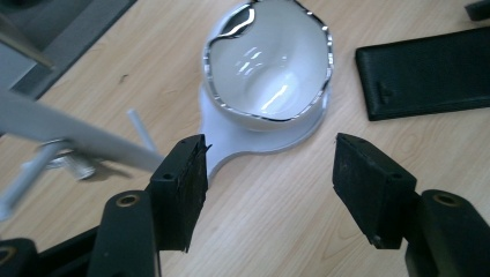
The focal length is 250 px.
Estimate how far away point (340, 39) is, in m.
0.33
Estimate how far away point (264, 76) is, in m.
0.32
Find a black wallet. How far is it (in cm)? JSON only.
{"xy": [424, 74], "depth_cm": 28.3}
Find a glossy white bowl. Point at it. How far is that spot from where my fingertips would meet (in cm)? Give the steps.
Where the fingertips would meet: pixel (266, 155), depth: about 11.4 cm
Glossy white bowl: pixel (267, 65), depth: about 31.9 cm
Ahead = object depth - fingertip depth = 31.9 - 11.4 = 20.5 cm
Right of the fingertips: about 1.9 cm
Down from the fingertips: about -10.1 cm
Distance = sqrt(ahead^2 + right^2 + down^2) = sqrt(20.5^2 + 1.9^2 + (-10.1)^2) = 22.9 cm
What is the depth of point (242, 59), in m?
0.29
